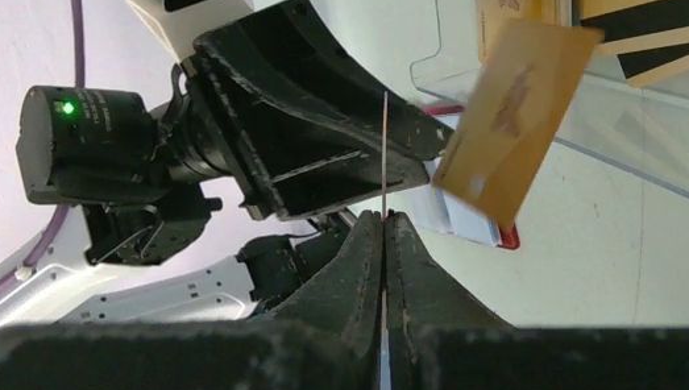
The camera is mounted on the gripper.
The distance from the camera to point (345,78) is 28.5 cm.
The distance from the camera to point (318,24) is 30.0 cm.
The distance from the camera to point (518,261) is 38.7 cm.
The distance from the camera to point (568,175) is 30.8 cm.
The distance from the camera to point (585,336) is 3.4 cm.
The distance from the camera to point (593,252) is 31.1 cm.
